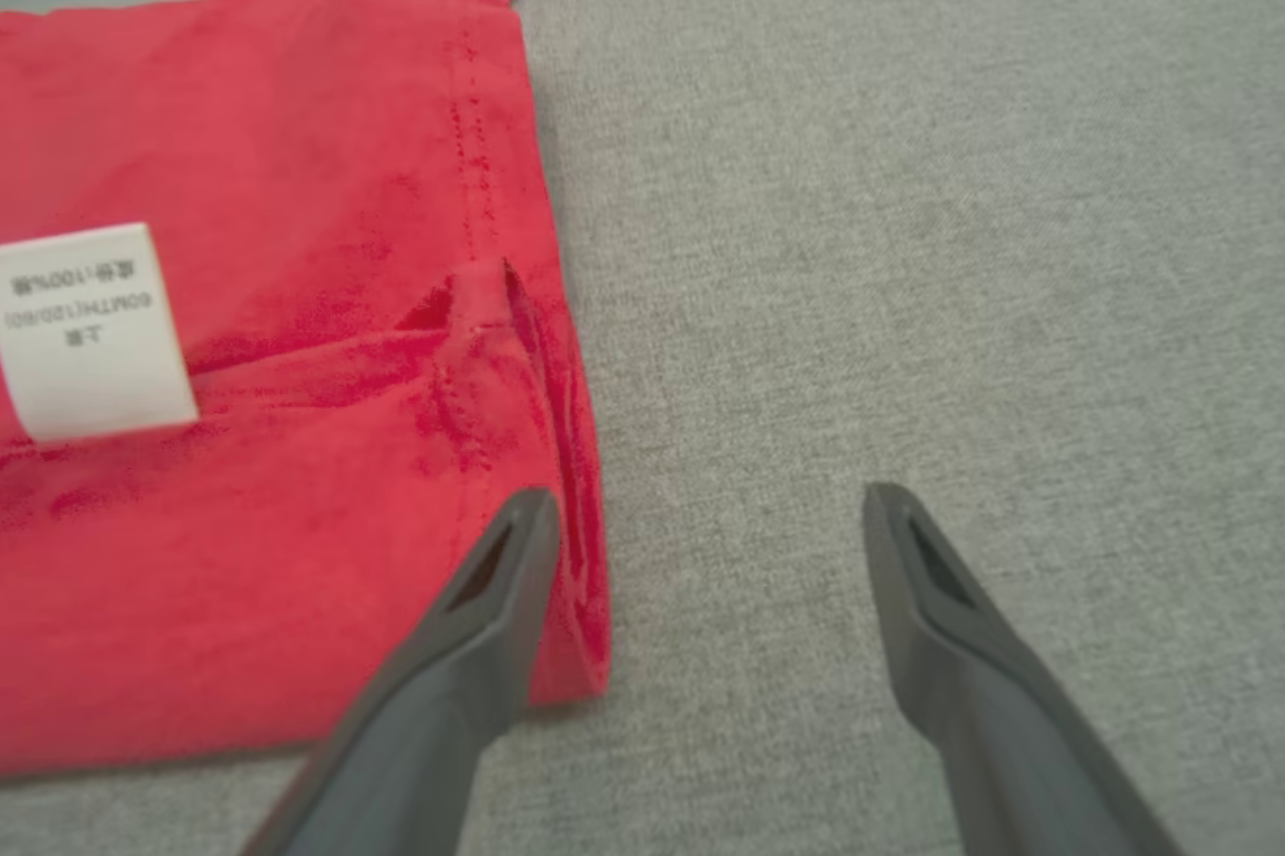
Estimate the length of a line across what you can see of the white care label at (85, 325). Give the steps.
True span ≈ 3.0 cm
Edges: (68, 236), (106, 432)
Span in the image = sqrt((106 - 68)^2 + (432 - 236)^2) = 200 px
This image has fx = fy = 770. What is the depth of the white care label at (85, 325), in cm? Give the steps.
Distance = focal length * true span / span in the image = 770 * 3.0 / 200 = 11.6 cm
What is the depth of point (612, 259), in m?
0.156
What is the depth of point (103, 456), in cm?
12.6
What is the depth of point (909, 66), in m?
0.184
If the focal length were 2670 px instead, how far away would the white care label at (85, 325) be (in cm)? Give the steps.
Distance = focal length * true span / span in the image = 2670 * 3.0 / 200 = 40.0 cm
